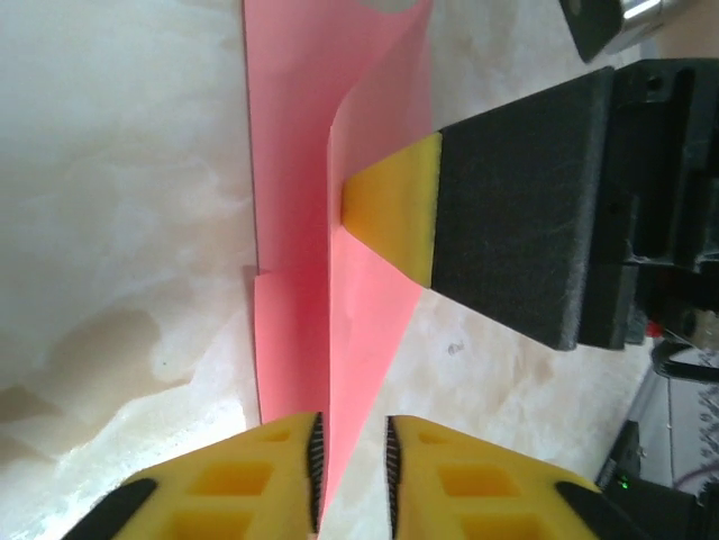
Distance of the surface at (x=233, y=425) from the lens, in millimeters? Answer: That's 133 millimeters.
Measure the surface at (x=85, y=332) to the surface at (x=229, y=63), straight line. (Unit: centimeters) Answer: I'd say 8.4 centimeters.
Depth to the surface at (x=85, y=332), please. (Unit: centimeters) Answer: Its depth is about 10.4 centimeters.
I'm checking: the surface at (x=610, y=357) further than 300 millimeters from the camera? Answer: yep
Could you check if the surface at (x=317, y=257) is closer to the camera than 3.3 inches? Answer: nope
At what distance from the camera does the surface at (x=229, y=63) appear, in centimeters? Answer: The surface at (x=229, y=63) sits about 12.9 centimeters away.
